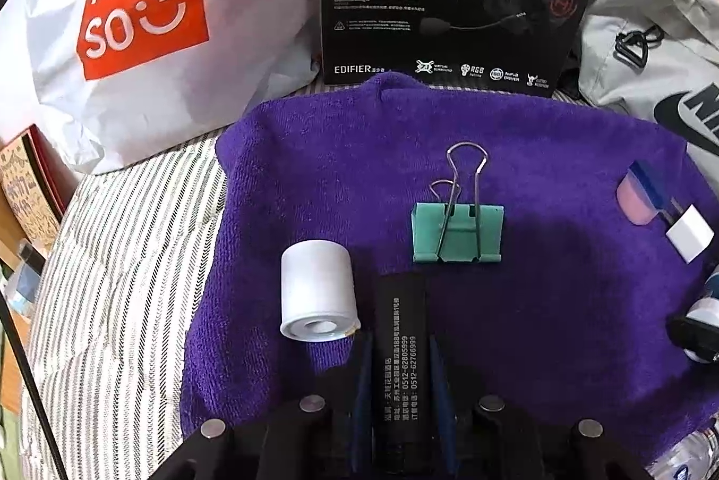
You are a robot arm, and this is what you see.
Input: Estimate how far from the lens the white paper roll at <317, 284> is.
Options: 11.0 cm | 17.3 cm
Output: 11.0 cm
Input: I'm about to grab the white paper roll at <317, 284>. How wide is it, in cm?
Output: 2.6 cm.
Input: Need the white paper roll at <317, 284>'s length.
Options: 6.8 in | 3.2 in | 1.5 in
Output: 1.5 in
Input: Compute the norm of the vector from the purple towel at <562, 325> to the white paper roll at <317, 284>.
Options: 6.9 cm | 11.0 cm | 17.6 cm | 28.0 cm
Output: 11.0 cm
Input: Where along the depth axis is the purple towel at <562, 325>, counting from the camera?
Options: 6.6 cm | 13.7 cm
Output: 13.7 cm
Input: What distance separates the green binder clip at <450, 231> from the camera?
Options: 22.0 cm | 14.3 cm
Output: 14.3 cm
